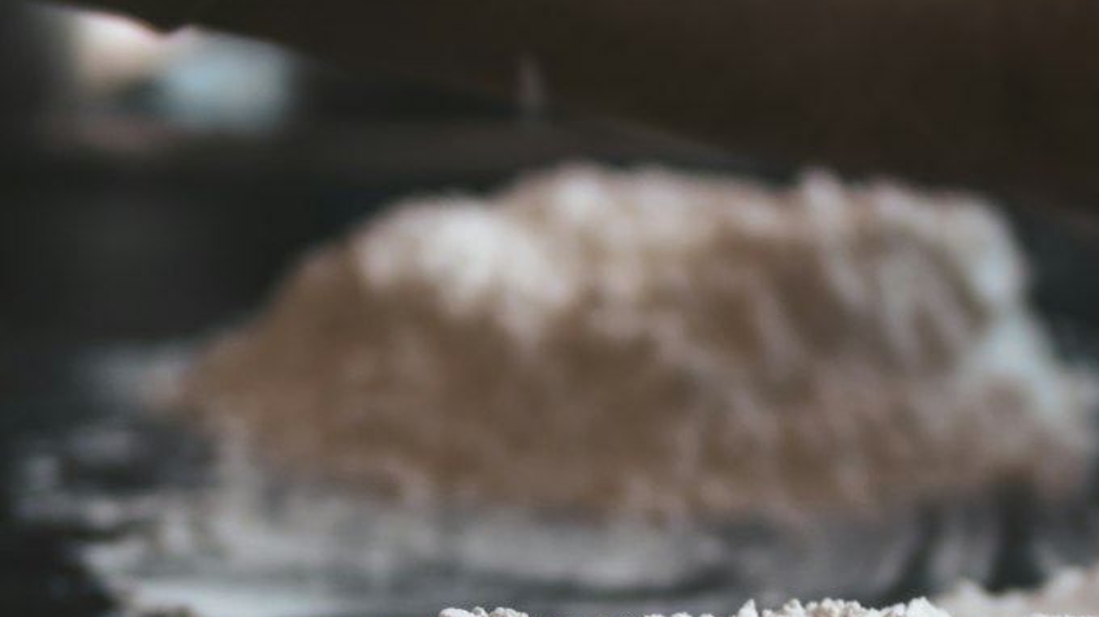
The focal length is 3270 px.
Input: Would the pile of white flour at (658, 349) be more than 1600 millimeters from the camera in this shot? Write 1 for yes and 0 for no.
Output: 0
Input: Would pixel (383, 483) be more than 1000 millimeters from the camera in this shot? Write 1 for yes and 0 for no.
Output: 0
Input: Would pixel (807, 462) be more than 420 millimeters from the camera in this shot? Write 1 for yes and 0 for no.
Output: 1
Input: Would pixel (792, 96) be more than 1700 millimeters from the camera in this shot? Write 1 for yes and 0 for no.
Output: 0
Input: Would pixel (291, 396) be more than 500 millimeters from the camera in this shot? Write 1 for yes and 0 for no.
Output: 1
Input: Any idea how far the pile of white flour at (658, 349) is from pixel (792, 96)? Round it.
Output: 11 centimeters
